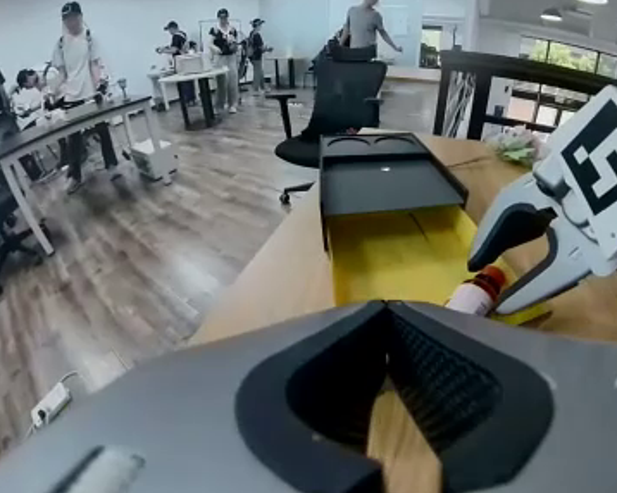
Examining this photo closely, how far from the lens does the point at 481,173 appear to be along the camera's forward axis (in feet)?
1.608

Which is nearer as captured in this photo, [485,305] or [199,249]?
[485,305]

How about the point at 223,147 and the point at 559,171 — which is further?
the point at 223,147

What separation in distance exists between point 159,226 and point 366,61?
75.11 inches

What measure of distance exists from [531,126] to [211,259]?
1769 mm

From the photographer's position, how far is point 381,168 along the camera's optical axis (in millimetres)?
420

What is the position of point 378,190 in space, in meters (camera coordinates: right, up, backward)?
(0.101, 0.081, -0.370)

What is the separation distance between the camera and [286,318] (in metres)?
0.300

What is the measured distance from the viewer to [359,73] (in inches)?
59.79

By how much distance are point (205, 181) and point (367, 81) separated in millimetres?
1645

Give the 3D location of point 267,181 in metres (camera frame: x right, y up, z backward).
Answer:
(-0.358, 0.536, -2.235)

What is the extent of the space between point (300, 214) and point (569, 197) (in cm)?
37.0

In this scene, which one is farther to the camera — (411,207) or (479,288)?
(411,207)

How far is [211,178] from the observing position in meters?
2.379

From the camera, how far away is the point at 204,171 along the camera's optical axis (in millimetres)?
2521

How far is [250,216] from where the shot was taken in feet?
6.182

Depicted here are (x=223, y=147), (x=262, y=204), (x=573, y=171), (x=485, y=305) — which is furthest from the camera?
(x=223, y=147)

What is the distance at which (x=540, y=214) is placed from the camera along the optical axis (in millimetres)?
156

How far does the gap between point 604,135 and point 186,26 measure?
7.047 metres

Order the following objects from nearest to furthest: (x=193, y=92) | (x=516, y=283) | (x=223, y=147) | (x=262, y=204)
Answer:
(x=516, y=283), (x=262, y=204), (x=223, y=147), (x=193, y=92)

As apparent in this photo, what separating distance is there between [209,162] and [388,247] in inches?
106.13

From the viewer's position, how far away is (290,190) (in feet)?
6.189

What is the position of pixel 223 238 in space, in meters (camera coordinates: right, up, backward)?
(-0.545, 0.039, -1.737)
